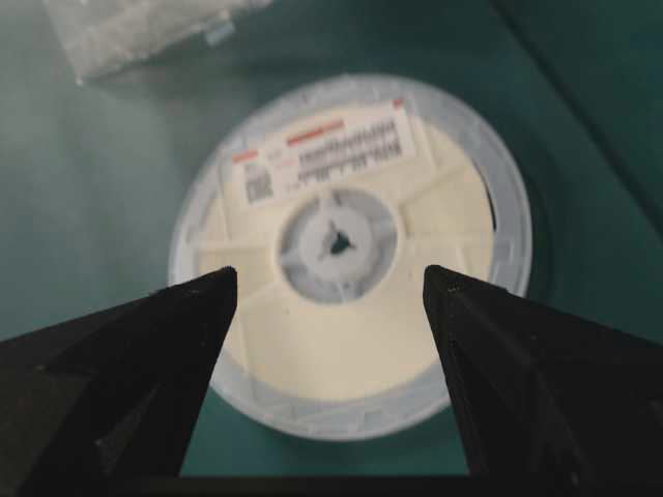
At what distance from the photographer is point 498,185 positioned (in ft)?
1.012

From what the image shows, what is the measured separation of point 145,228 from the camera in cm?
37.5

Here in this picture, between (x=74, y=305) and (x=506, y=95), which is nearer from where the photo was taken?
(x=506, y=95)

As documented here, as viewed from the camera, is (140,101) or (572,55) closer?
(572,55)

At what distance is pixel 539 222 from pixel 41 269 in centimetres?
27.5

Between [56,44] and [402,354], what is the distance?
311 millimetres

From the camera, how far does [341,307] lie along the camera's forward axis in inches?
12.48

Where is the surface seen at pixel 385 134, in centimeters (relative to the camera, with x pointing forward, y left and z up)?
(33.7, -2.9, 6.3)

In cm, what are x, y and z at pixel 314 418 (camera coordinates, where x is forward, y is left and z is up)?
(30.4, 0.6, -7.2)

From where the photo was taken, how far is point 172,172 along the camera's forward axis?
0.381 metres

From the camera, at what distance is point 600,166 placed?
30.4 cm

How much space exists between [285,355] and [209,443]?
0.057 meters

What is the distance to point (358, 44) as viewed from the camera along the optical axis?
0.362 m

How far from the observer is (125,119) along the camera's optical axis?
0.403 meters

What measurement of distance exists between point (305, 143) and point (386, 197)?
0.056m

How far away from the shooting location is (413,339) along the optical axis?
301 millimetres

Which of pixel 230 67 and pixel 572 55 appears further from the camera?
pixel 230 67

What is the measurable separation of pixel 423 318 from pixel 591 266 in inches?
2.99

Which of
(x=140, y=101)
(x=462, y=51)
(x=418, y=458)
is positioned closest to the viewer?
(x=418, y=458)

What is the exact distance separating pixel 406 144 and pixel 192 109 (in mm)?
134

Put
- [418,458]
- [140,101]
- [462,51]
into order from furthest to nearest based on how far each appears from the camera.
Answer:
[140,101]
[462,51]
[418,458]

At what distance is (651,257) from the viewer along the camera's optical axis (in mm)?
286

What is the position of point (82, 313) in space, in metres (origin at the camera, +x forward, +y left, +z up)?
(0.371, 0.135, -0.030)
